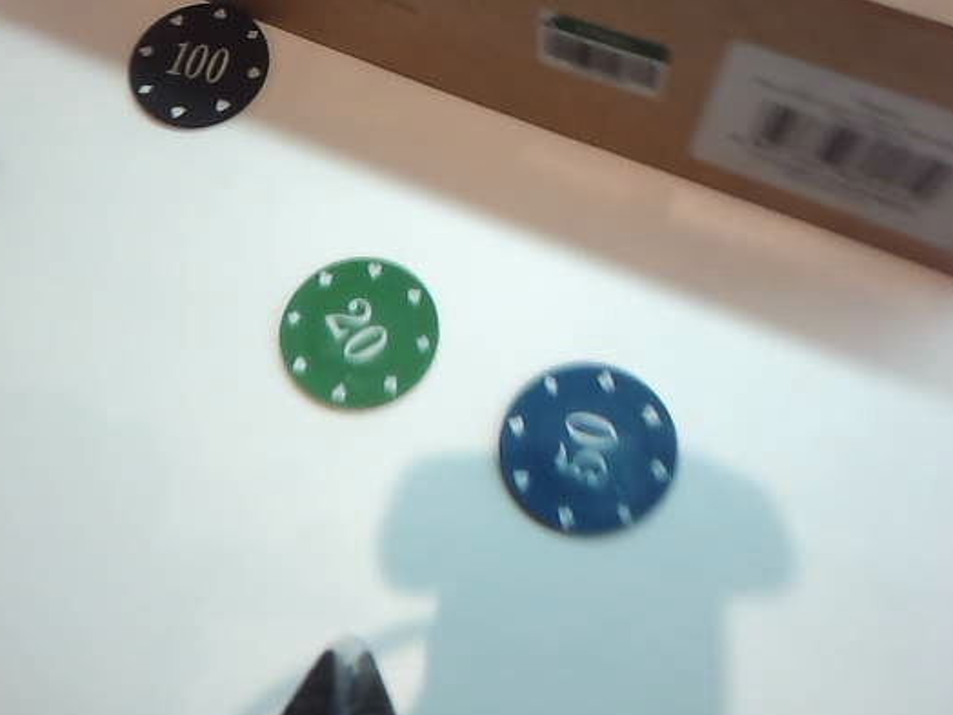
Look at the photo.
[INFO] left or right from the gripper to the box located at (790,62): right
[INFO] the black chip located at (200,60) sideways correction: left by 5 centimeters
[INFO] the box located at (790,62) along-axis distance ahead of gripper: 9 centimeters
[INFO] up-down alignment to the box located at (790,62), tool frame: up by 4 centimeters
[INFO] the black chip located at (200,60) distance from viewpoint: 22 centimeters
